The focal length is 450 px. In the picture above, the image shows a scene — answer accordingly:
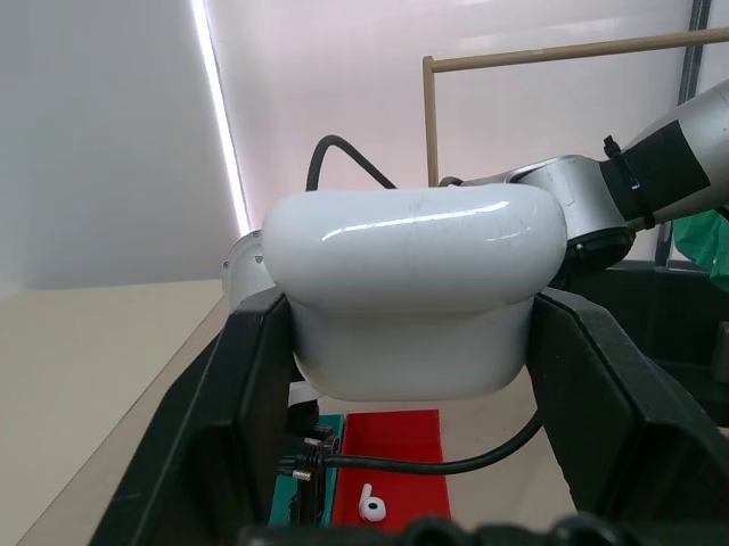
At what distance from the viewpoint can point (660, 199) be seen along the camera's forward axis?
0.254 m

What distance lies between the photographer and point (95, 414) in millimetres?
411

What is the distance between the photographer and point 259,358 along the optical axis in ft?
0.236

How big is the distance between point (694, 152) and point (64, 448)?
498 millimetres

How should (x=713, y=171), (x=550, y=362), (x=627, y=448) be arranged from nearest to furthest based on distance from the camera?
(x=627, y=448), (x=550, y=362), (x=713, y=171)

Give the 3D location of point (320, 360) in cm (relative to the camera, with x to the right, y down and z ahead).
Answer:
(-0.9, 1.8, 9.6)

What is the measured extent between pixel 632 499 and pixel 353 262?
57 millimetres

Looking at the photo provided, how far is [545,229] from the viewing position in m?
0.077

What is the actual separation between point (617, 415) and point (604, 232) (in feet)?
0.709

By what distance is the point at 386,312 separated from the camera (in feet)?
0.284

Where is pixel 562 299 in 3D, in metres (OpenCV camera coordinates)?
(0.039, 0.005, 0.087)

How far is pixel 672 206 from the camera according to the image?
0.253 m

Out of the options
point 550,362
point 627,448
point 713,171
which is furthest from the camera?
point 713,171

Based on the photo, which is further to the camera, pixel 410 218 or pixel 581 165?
pixel 581 165

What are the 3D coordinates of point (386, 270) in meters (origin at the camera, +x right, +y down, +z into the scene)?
(0.004, -0.001, 0.077)

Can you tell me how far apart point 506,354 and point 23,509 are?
15.13 inches

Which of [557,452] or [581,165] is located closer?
[557,452]

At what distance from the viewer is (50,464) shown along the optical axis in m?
0.353

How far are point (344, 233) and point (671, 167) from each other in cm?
25.2

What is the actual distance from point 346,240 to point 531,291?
35 mm

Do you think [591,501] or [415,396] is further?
[415,396]

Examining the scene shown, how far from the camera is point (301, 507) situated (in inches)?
10.00

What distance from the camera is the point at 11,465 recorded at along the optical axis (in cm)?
35.6
